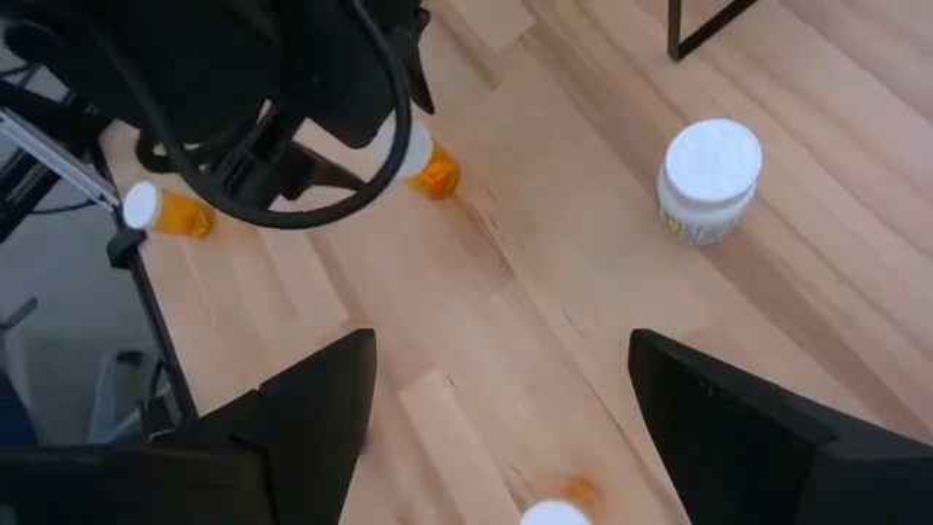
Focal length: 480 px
Query: How far is it from the fingertips to the white bottle at (710, 168)?
Result: 7.1 inches in a straight line.
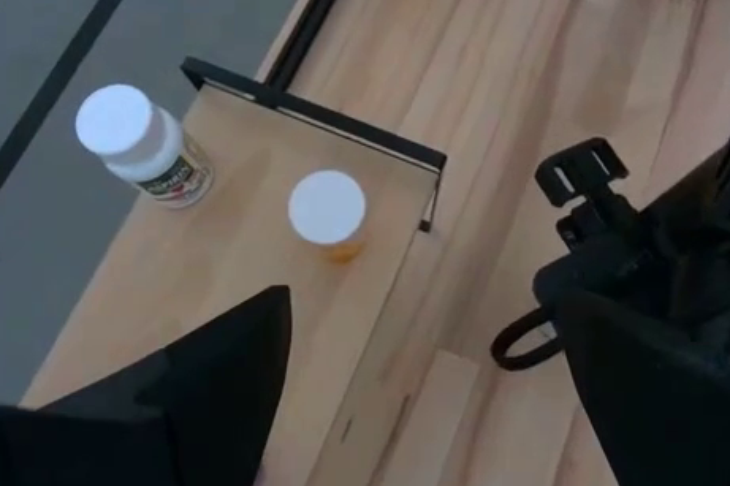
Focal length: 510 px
Query: How far is it from the fingertips to the white cap at (328, 197)?
Result: 7.8 inches in a straight line.
